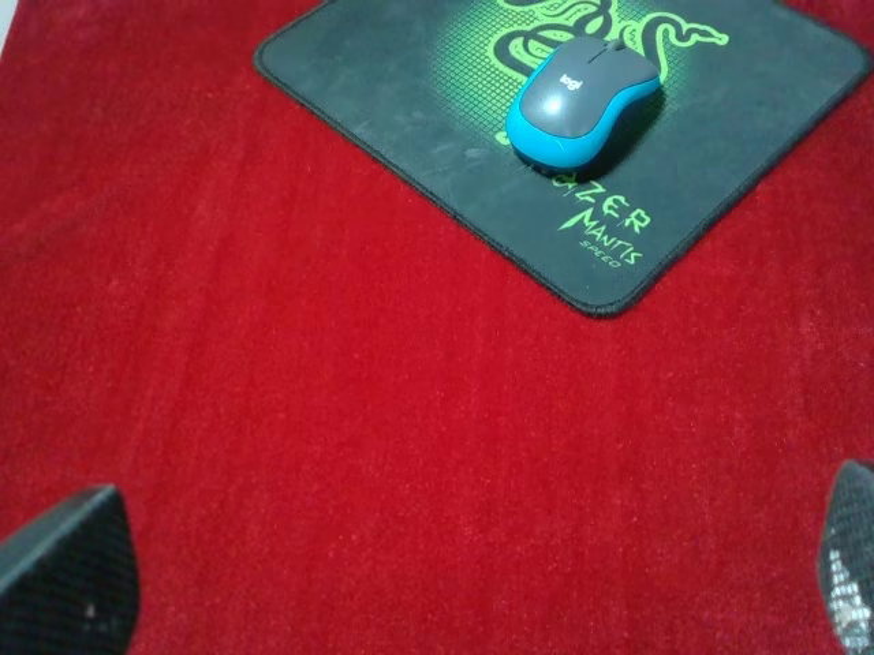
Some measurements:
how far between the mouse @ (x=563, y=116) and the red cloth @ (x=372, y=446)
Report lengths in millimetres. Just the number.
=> 191
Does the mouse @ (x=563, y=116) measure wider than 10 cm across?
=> nope
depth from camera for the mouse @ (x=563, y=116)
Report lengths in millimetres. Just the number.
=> 420
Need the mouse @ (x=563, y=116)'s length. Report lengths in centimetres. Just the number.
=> 8.3
